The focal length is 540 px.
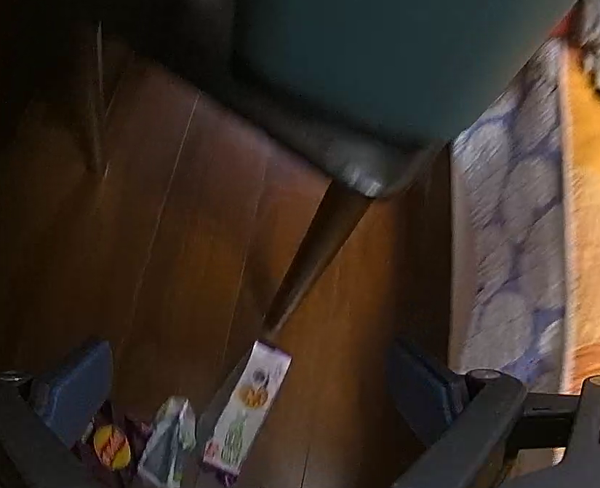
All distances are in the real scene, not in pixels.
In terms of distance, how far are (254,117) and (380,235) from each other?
52.5 centimetres

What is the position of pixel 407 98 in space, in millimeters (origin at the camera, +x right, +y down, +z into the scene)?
(72, -94, 345)

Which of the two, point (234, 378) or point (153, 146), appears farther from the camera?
point (153, 146)

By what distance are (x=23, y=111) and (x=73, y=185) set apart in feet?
0.599

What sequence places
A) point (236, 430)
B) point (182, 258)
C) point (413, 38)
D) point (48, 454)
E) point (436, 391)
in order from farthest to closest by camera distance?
point (182, 258) > point (236, 430) > point (413, 38) > point (436, 391) > point (48, 454)

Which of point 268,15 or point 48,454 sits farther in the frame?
point 268,15

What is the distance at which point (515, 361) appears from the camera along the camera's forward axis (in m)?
0.472

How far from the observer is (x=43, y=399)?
3.79 inches

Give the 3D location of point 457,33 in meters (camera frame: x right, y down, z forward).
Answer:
(0.093, -0.119, 0.288)

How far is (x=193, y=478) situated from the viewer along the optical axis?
0.652m

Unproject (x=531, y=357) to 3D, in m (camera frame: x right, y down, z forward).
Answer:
(0.209, 0.102, 0.452)

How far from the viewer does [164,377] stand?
69.9 centimetres

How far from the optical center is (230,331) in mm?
748

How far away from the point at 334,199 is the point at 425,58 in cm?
18.1

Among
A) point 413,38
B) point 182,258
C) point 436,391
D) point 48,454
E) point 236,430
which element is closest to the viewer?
point 48,454

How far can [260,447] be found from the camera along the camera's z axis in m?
0.695

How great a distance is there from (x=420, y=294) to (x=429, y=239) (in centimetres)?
10.1

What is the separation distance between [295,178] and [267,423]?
39.0 centimetres

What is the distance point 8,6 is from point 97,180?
48.6cm

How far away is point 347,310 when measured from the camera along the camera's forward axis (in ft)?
2.660

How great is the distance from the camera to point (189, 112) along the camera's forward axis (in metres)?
0.892

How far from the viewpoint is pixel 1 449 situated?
0.237 feet

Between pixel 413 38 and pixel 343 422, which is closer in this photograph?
pixel 413 38
